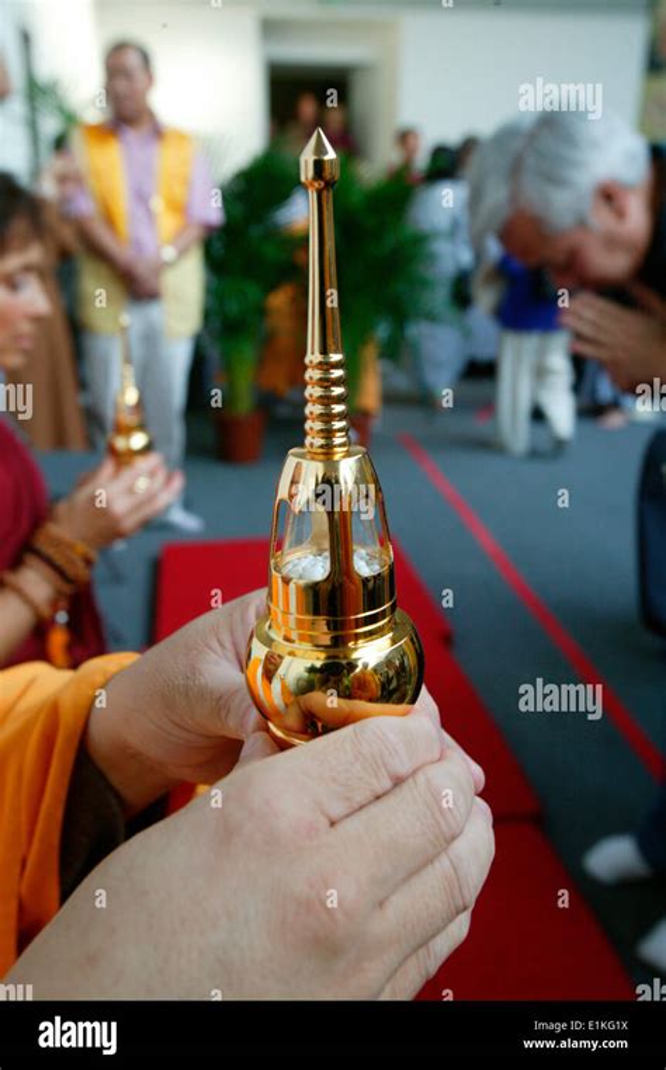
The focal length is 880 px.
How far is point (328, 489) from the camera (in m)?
0.295
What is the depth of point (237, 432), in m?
2.906
